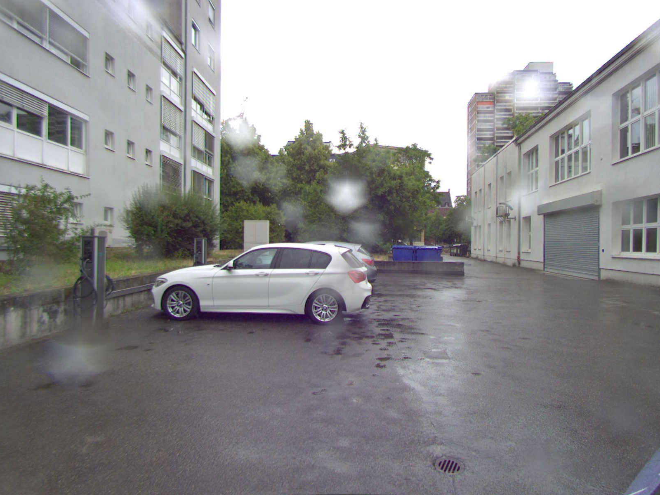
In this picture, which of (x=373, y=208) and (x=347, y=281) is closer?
(x=347, y=281)

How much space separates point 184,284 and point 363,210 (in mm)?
19536

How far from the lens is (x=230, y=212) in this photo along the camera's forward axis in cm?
2768

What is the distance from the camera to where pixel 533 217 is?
83.3 ft

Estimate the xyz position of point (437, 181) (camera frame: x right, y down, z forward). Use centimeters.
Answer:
(1516, -893, 5670)

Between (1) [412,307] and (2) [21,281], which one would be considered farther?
(1) [412,307]

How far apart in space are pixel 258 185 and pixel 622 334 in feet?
104

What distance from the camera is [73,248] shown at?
15.3 m

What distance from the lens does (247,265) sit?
792cm

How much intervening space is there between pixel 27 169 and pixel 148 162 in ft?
27.0

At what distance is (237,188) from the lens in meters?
39.0

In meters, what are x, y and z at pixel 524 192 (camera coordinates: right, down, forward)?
(13.26, -3.59, 27.31)

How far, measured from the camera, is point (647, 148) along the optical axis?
1443 cm

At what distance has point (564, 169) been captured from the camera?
71.5 feet

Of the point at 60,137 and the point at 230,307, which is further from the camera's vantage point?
the point at 60,137

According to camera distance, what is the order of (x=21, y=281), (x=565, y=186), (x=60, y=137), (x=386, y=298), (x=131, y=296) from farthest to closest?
(x=565, y=186) → (x=60, y=137) → (x=386, y=298) → (x=131, y=296) → (x=21, y=281)

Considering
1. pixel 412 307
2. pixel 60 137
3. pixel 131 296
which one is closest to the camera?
pixel 131 296

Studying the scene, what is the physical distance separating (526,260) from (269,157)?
1054 inches

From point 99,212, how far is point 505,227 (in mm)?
26979

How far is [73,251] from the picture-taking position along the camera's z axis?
15.1 meters

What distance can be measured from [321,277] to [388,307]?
8.29 feet

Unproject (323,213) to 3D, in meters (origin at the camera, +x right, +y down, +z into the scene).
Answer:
(-0.39, -2.14, 26.91)

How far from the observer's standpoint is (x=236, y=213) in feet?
91.2
